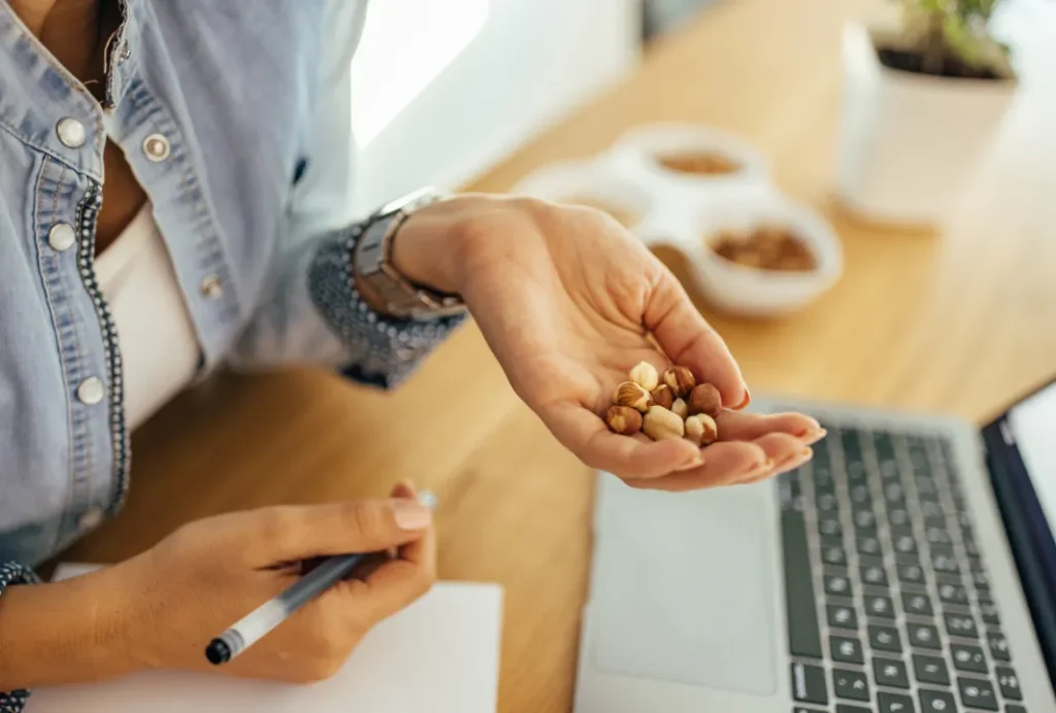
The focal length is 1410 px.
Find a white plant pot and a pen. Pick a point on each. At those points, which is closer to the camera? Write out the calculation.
White plant pot: at (912, 135), depth: about 78.6 cm
Pen: at (288, 603), depth: about 52.4 cm
Depths: 52.4 < 78.6
Answer: pen
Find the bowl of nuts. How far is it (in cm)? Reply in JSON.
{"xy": [692, 158], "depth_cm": 83.3}
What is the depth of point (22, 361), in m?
0.532
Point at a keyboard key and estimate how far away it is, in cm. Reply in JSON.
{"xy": [800, 588], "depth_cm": 59.5}
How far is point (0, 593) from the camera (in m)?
0.536
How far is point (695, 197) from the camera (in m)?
0.787
